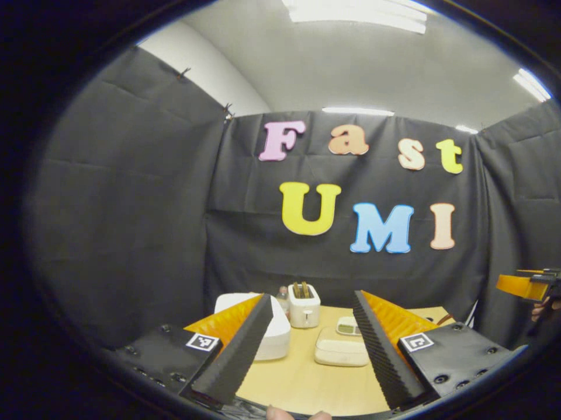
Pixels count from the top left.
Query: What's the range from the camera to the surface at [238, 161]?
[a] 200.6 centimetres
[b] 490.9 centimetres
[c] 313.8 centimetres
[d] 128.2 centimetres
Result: d
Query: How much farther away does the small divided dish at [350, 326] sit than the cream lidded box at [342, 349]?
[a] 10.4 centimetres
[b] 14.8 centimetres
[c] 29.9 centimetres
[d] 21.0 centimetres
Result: b
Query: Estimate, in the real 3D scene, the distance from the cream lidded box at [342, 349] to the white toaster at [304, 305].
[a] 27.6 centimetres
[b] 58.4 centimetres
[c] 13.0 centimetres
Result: a
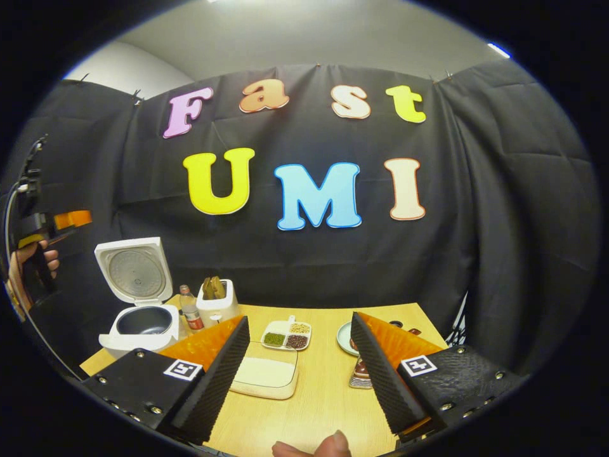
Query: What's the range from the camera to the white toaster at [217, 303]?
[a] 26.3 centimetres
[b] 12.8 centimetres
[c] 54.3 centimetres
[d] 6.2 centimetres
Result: c
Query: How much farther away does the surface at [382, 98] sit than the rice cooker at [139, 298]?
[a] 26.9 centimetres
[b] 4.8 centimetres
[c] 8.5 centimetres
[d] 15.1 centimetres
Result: a
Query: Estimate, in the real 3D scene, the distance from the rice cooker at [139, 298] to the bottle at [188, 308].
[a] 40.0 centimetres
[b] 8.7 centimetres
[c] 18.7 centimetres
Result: c
